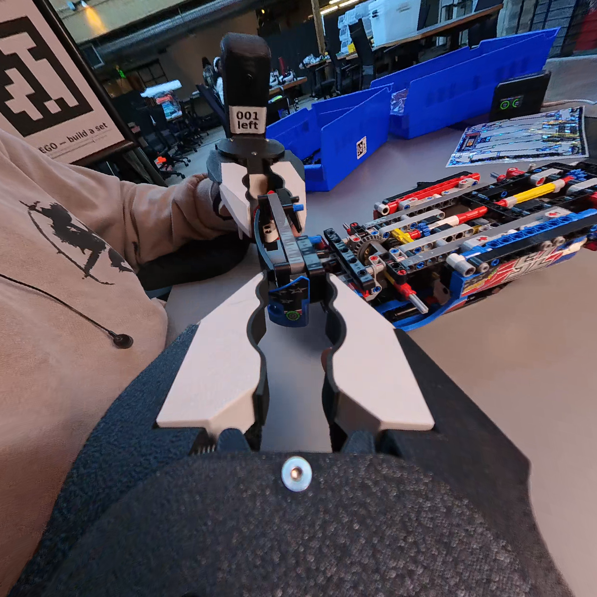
- the point at column 176, row 143 distance from lens (centimetres): 478.8
- true distance the car chassis at column 452, row 245 to the point at column 365, row 218 (centimetres): 20.9
- more distant of the car chassis at column 452, row 245 / the sub-assembly at column 290, row 255: car chassis
- depth of the point at column 306, row 520 (centimetres): 4.3
- depth at the blue starred panel at column 289, row 303 (centimetres): 14.0
